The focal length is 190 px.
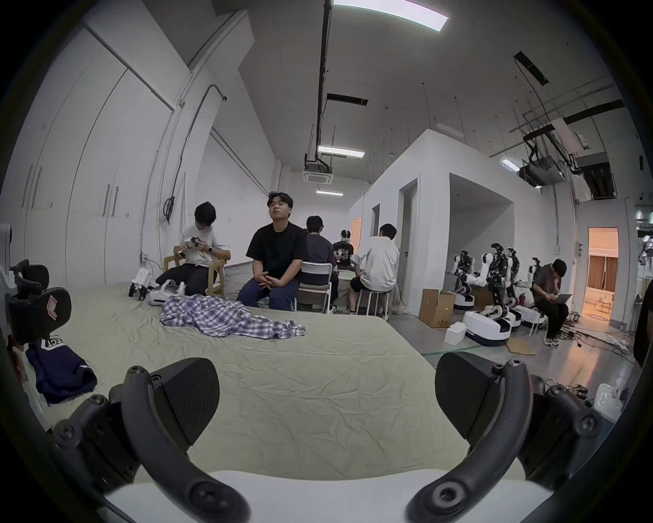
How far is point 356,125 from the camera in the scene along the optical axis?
5.62m

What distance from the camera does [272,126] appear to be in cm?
590.3

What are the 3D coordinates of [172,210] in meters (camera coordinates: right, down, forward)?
(-1.950, -0.658, 1.890)

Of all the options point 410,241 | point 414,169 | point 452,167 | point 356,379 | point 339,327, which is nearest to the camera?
point 356,379

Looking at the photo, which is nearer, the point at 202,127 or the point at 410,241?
the point at 202,127

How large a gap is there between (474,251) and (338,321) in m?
4.57

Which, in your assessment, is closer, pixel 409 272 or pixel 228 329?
pixel 228 329

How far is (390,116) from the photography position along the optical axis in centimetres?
480.6

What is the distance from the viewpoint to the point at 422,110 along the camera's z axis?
4.12 metres

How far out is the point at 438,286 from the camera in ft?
8.67

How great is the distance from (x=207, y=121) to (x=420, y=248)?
3902 mm

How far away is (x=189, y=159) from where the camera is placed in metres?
1.98

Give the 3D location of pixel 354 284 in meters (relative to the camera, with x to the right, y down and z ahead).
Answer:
(0.369, 0.287, 2.493)

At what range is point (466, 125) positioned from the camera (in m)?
3.99

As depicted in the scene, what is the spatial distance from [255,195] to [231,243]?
2.48 m

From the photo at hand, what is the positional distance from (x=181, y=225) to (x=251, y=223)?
5.03 m

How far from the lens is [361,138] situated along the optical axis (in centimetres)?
633.6

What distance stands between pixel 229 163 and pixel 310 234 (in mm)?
4057

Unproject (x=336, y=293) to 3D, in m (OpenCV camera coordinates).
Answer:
(0.142, 0.435, 2.642)

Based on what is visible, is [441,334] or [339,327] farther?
[441,334]

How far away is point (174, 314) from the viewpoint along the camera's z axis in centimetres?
69.6

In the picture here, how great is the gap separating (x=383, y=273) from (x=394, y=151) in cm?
685.8

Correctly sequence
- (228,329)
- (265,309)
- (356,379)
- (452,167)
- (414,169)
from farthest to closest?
(414,169)
(452,167)
(265,309)
(228,329)
(356,379)
